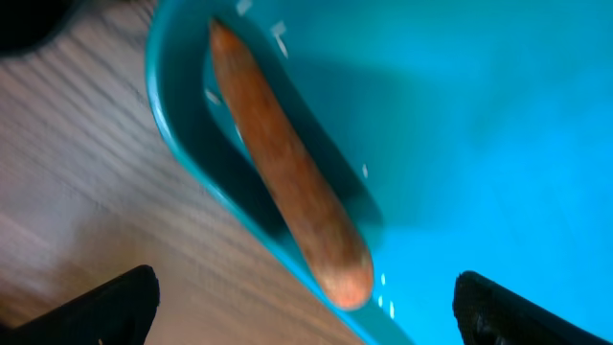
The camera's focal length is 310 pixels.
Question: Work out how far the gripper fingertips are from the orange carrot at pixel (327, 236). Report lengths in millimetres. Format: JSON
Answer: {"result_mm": 30}

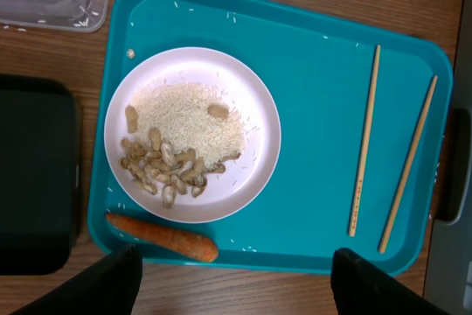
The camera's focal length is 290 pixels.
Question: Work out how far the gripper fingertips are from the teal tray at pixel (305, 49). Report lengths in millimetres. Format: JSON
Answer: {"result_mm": 301}

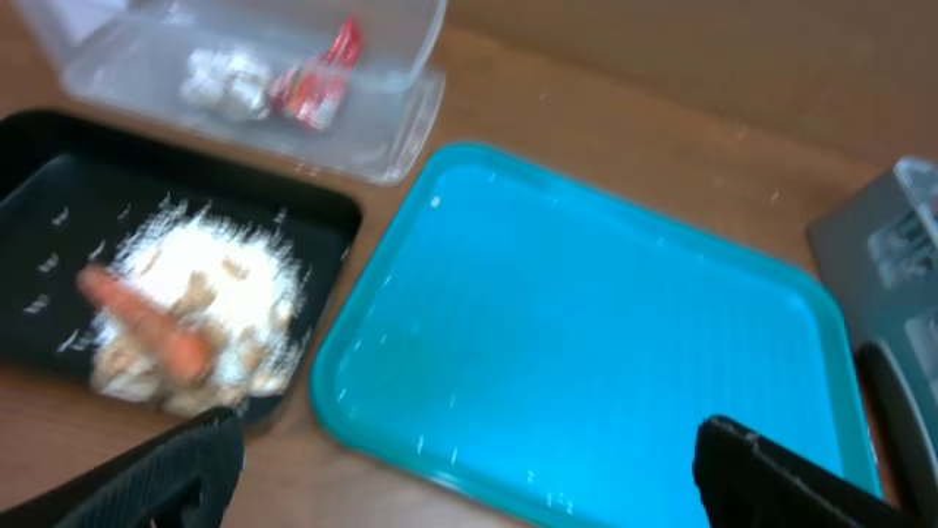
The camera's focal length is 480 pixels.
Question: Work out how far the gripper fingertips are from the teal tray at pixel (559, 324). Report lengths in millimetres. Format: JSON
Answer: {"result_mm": 298}

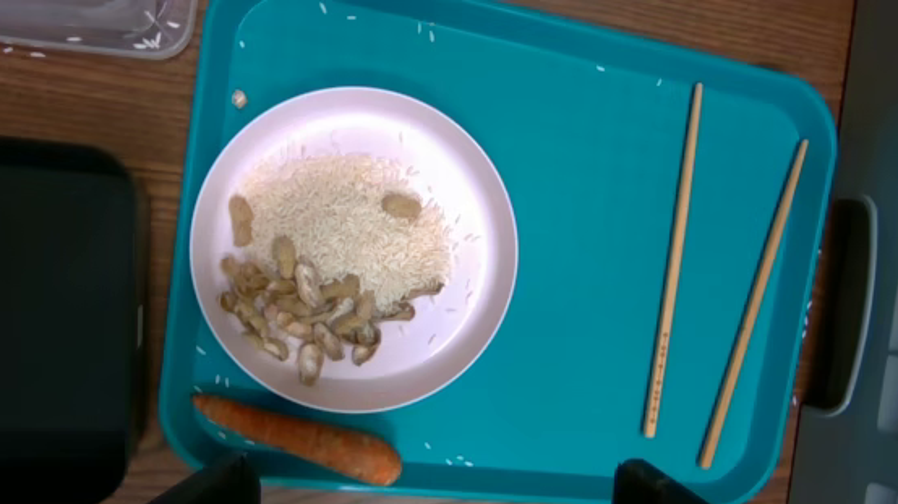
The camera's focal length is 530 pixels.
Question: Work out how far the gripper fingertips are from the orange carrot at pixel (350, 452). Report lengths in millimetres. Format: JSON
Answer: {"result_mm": 222}

